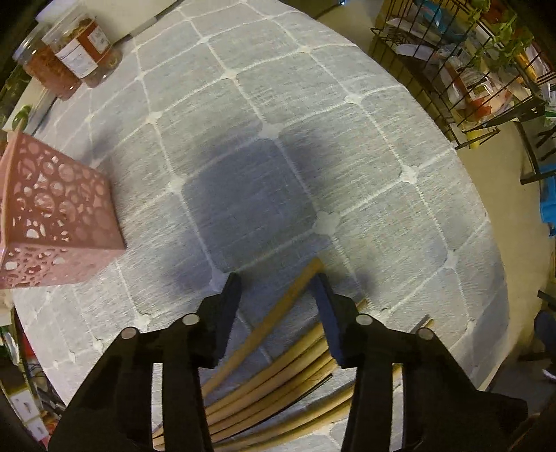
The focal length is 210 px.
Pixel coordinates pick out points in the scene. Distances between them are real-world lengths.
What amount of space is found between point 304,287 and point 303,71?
6.37 inches

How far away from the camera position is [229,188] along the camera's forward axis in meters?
0.130

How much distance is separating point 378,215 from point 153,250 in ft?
0.490

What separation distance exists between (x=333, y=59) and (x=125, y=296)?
0.255 meters

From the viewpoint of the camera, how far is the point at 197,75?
0.458ft

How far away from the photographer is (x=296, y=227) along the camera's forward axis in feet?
0.414

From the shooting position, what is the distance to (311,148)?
0.131 metres

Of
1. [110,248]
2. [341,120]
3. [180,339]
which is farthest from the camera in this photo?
[341,120]

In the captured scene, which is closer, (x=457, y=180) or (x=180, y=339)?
(x=180, y=339)

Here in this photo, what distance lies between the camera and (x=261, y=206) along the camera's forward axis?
128 mm

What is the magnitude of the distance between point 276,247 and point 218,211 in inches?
1.63

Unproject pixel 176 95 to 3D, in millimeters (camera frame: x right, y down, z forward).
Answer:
(-84, -109, 138)

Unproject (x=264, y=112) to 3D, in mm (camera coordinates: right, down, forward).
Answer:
(-9, -81, 135)

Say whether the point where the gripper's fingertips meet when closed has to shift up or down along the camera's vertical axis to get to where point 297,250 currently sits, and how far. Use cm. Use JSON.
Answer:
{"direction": "up", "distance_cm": 2.1}

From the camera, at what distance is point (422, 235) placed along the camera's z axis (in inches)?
4.81

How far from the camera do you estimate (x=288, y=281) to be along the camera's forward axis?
0.123m

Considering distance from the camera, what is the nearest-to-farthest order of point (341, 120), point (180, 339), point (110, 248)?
point (180, 339), point (110, 248), point (341, 120)

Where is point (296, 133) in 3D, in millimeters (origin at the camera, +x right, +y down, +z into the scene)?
(12, -62, 132)

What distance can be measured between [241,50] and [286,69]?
0.050 m

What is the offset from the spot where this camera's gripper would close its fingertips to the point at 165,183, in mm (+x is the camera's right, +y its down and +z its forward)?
(-77, -65, 0)

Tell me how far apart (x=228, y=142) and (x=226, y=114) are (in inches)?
0.96

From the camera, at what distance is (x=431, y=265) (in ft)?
0.391

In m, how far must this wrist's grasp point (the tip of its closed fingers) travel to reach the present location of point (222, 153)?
0.091

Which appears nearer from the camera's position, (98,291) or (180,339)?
(180,339)

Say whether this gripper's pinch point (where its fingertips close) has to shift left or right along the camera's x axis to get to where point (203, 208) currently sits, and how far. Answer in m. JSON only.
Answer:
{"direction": "left", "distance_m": 0.047}

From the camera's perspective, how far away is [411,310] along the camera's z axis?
117 millimetres

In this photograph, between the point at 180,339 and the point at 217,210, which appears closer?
the point at 180,339
